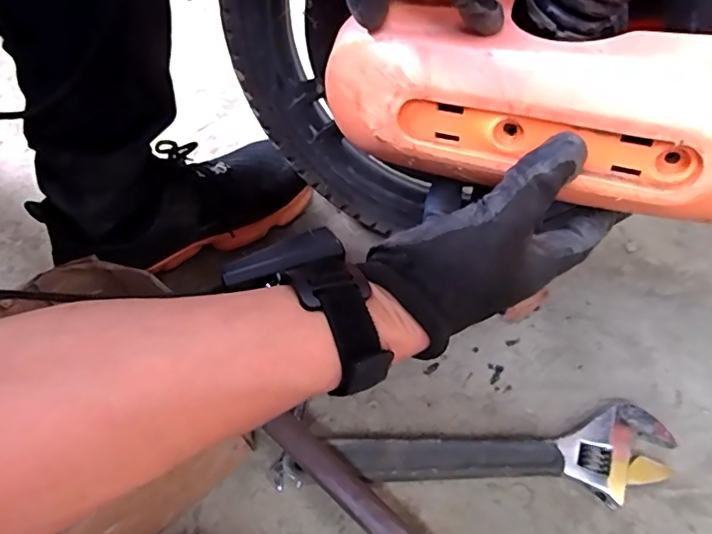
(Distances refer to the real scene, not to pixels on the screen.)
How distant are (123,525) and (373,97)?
0.313 meters

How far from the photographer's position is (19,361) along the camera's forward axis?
0.586 ft

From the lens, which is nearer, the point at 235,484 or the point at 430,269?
the point at 430,269

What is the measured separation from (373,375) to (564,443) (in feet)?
0.787

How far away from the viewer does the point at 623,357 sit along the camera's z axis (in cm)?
45.4

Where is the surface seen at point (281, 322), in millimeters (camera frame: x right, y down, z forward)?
(-32, 24, 228)

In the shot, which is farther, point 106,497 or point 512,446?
point 512,446

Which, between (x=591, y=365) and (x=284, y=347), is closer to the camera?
(x=284, y=347)

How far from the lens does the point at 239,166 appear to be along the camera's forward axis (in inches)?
20.19

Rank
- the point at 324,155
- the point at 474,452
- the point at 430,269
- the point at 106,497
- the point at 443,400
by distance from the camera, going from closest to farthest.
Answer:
the point at 106,497 → the point at 430,269 → the point at 474,452 → the point at 443,400 → the point at 324,155

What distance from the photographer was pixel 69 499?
0.169 m

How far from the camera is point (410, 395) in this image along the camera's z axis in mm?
442

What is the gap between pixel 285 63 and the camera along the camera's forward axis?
0.458m

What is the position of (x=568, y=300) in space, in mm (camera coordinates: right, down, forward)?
(197, 31, 487)

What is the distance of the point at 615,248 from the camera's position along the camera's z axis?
1.717 feet

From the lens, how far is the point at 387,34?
0.284m

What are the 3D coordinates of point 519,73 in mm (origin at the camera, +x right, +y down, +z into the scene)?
(83, -98, 264)

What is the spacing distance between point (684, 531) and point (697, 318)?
187 mm

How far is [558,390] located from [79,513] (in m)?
0.373

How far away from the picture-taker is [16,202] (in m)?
0.596

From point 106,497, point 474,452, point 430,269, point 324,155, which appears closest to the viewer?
point 106,497

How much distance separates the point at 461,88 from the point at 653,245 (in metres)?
0.354

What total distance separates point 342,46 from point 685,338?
1.268ft
